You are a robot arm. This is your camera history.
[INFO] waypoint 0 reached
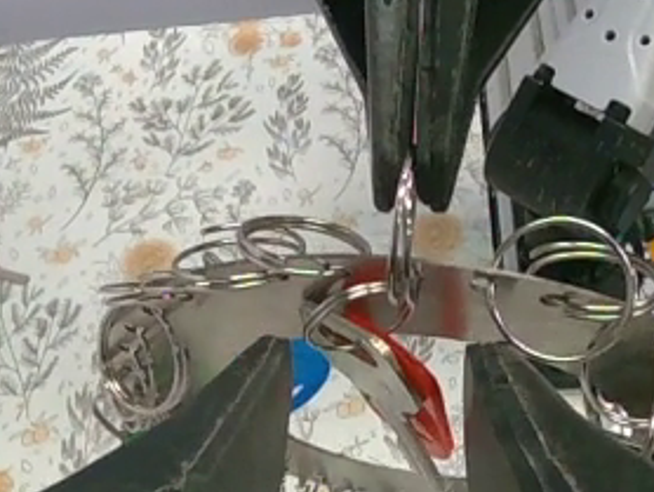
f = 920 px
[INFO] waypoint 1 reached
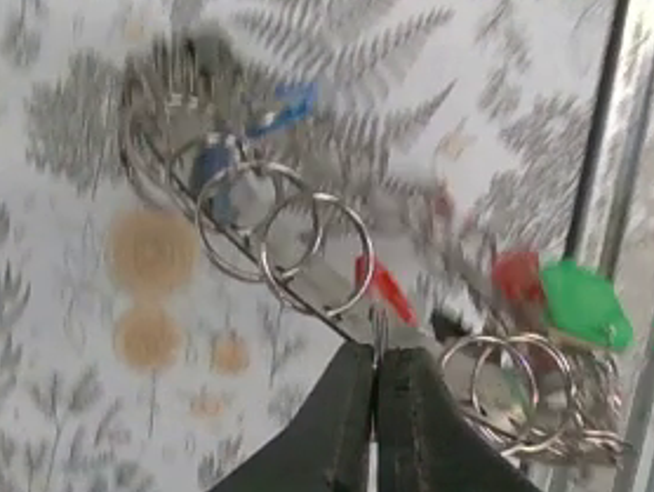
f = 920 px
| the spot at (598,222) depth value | 395 millimeters. |
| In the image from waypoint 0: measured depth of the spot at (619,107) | 468 millimeters. |
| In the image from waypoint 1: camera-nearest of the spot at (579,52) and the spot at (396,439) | The spot at (396,439). |
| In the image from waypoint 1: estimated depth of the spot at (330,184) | 399 millimeters. |
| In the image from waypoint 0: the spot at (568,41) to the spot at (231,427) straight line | 425 millimeters. |
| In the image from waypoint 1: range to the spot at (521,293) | 397 millimeters. |
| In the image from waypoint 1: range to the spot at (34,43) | 392 millimeters. |
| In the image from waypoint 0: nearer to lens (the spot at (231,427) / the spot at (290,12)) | The spot at (231,427). |
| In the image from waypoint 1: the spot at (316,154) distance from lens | 396 millimeters. |
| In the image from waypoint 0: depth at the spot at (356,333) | 159 millimeters. |
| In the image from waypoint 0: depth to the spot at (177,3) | 844 millimeters. |
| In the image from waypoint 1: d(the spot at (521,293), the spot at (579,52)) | 106 millimeters. |
